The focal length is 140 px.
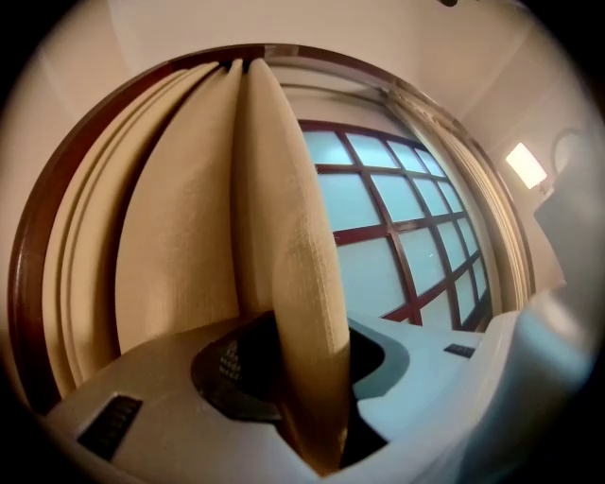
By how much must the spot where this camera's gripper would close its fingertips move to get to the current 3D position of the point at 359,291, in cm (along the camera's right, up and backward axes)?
(15.1, -8.3, -24.8)

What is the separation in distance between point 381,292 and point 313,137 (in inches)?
24.56

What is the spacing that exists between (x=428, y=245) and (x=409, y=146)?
27.23 inches

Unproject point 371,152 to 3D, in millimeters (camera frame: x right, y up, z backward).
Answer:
(322, 408, -556)

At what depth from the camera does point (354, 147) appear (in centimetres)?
54.1

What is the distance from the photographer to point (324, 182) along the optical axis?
17.71 inches

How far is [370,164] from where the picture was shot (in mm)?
527

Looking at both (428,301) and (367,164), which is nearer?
(428,301)

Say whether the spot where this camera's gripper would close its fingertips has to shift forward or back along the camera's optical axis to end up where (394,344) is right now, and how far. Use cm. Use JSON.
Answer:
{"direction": "back", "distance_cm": 5.9}

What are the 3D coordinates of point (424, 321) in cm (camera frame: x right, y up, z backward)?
(42.7, -27.9, -36.0)

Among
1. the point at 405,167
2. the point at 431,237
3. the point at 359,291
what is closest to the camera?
the point at 359,291

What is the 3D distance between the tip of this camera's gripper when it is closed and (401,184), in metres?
0.677

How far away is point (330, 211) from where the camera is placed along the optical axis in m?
0.419

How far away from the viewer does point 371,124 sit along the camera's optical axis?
650 mm

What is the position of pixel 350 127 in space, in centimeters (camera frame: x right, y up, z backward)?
(25.0, 58.2, -59.1)

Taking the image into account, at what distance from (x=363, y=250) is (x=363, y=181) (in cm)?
27.3

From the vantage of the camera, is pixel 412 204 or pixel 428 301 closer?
pixel 428 301

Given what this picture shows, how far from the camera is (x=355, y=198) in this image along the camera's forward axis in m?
0.452

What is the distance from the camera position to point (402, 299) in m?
0.370

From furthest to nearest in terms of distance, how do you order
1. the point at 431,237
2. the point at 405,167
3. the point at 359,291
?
the point at 405,167 → the point at 431,237 → the point at 359,291

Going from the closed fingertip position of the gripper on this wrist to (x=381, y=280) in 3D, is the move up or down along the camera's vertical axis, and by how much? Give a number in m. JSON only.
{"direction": "down", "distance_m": 0.062}

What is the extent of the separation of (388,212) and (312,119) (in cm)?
54.3

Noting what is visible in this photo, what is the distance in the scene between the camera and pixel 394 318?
0.346m

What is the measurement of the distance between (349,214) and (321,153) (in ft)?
0.876

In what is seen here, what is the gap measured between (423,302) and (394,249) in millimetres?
223

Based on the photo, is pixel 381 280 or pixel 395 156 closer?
pixel 381 280

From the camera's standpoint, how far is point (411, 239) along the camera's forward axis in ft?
1.468
